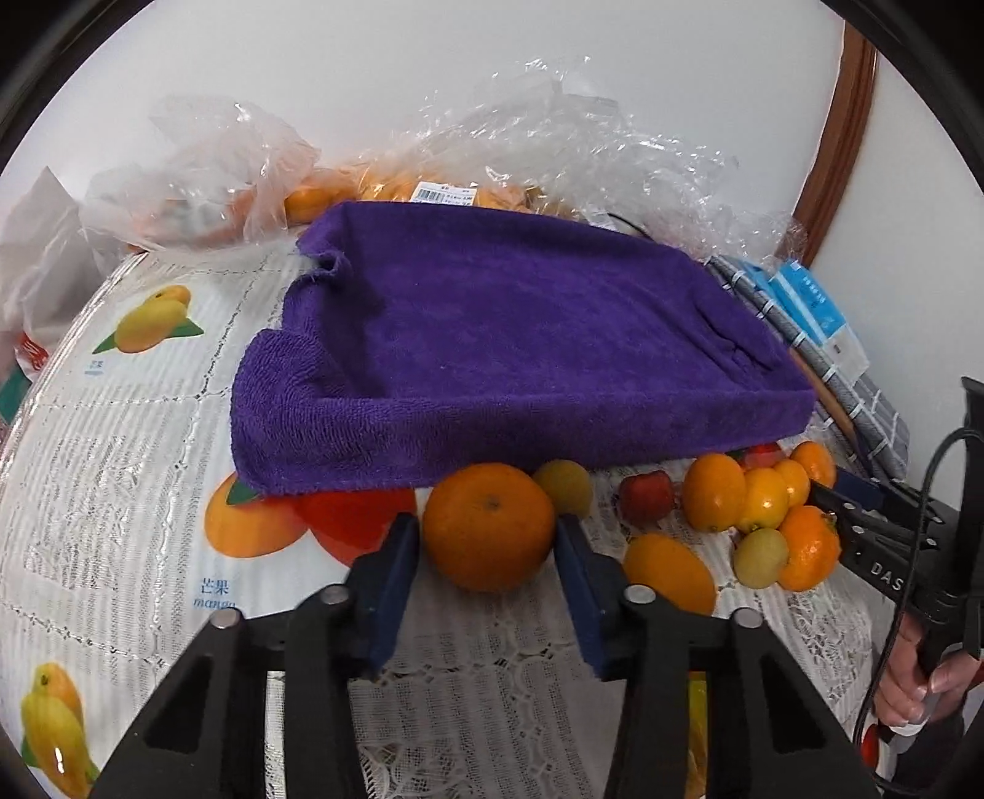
**The gripper is over the big orange at pixel (x=712, y=498) and must go to the fruit at pixel (x=486, y=517). Which way across the image should it move, left or right?
A: left
B: right**
A

**From the camera's view, does putting your hand on the right side of the fruit at pixel (x=486, y=517) and pushing move the fruit at pixel (x=486, y=517) toward the big orange at pixel (x=712, y=498)?
A: yes
B: no**
B

